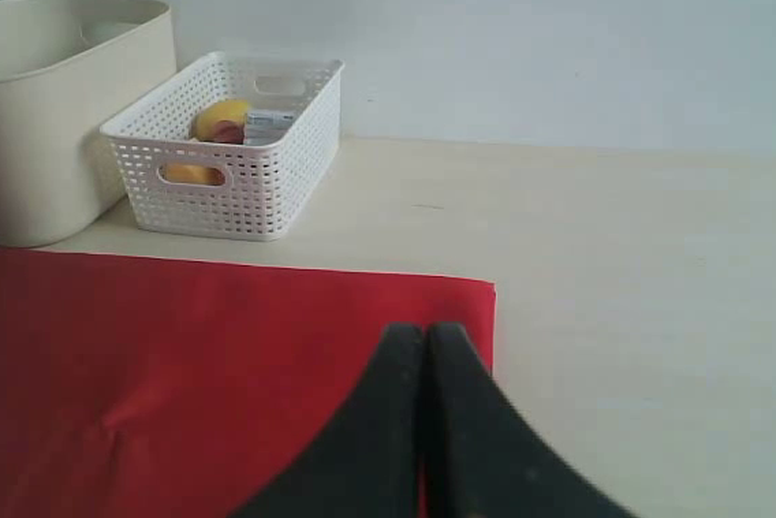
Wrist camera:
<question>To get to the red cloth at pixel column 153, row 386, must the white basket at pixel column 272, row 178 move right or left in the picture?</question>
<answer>left</answer>
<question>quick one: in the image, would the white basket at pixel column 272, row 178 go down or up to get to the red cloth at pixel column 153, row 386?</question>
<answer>down</answer>
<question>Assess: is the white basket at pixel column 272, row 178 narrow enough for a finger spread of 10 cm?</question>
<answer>No.</answer>
